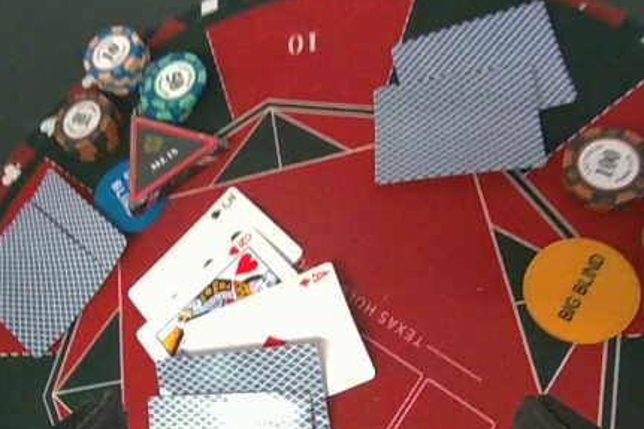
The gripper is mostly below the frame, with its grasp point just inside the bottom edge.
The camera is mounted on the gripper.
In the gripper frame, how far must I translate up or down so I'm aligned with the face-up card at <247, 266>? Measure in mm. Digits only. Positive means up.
-84

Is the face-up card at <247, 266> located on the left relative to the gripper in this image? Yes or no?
yes

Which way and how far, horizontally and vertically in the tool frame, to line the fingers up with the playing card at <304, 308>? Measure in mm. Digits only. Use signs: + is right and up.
(-6, -94)

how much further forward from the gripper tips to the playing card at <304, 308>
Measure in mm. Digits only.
173

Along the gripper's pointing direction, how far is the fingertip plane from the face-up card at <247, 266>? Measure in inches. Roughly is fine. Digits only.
8

